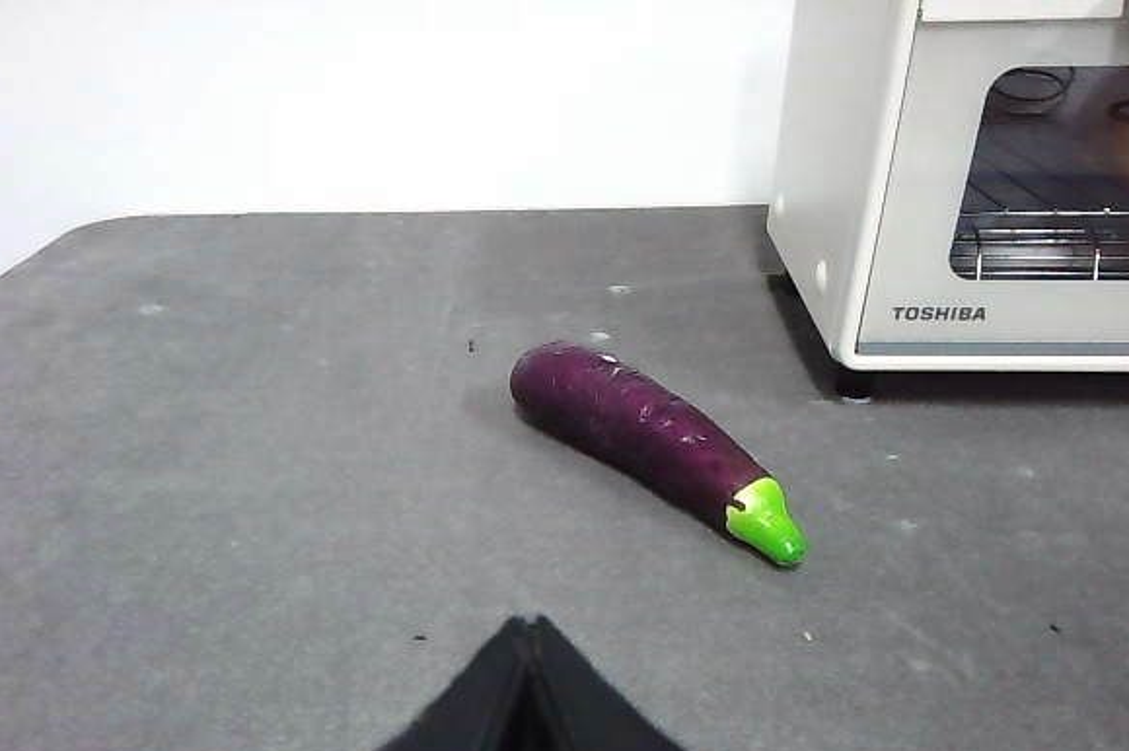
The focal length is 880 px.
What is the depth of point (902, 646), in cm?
29.6
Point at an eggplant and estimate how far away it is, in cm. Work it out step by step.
Pixel: (639, 421)
Endpoints: (644, 486), (691, 405)
Apparent size = sqrt((691 - 644)**2 + (486 - 405)**2) = 94 px
Physical size ~ 3.9 cm
Depth = focal length * physical size / apparent size = 880 * 3.9 / 94 = 36.5 cm
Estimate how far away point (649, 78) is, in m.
0.690
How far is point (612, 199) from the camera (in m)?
0.738
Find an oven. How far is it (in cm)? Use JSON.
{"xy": [863, 195], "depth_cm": 38.5}
